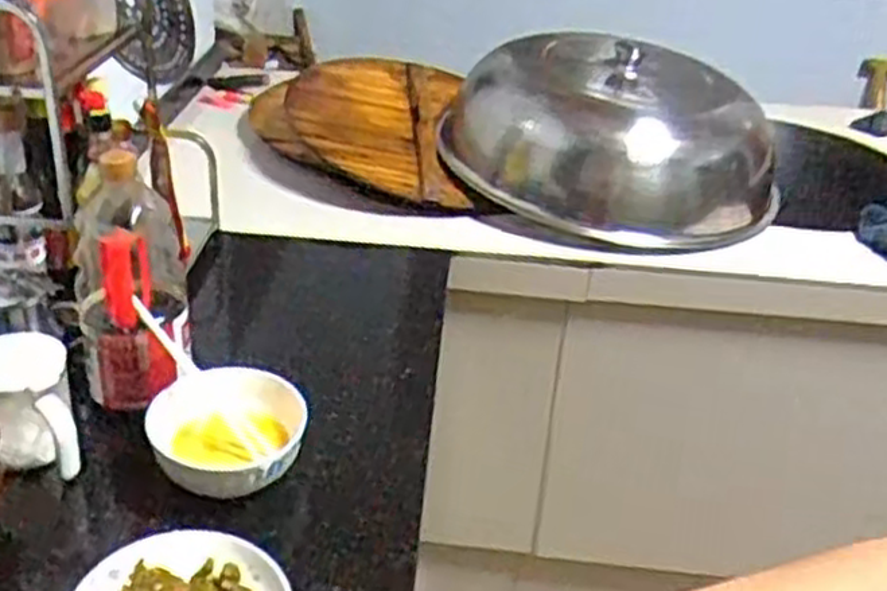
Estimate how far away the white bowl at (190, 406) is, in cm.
95.0
